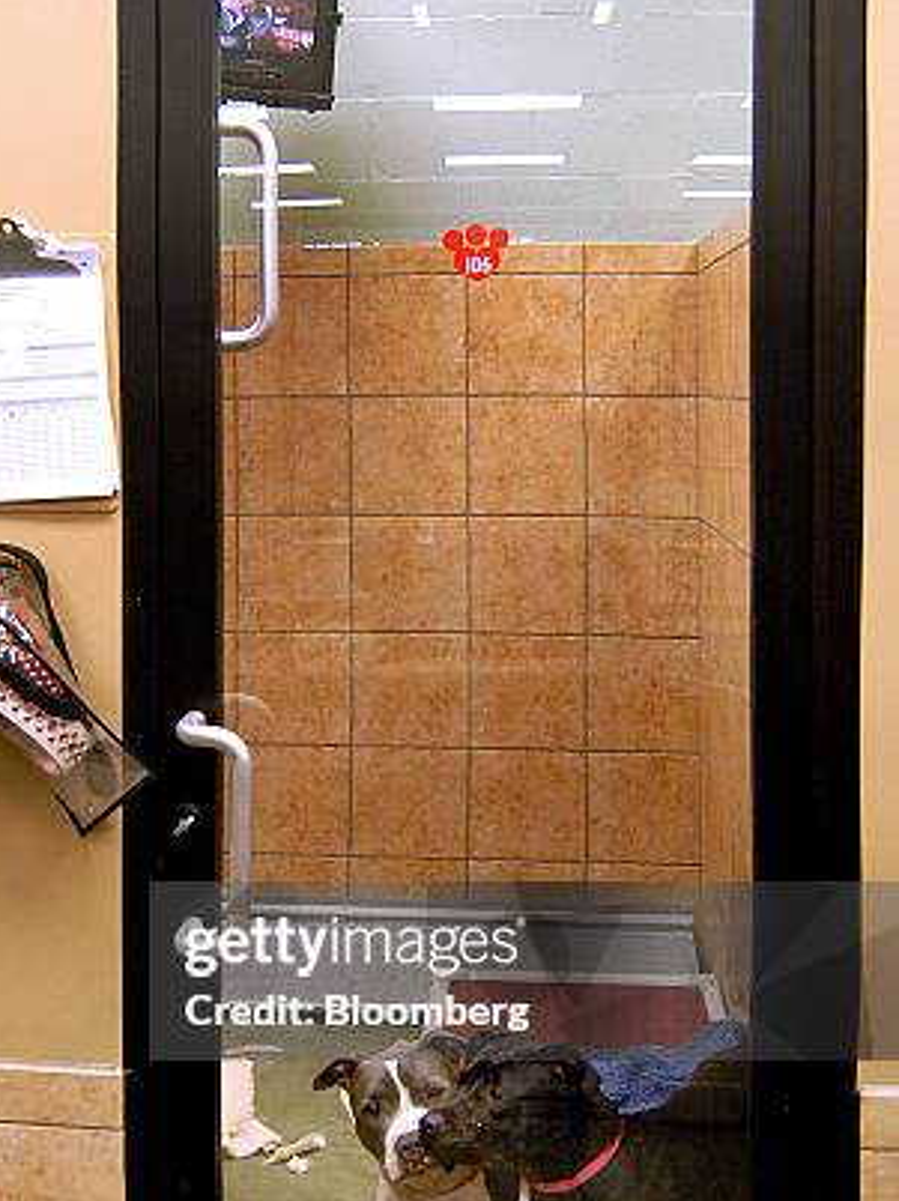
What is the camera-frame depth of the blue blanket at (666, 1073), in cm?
225.4
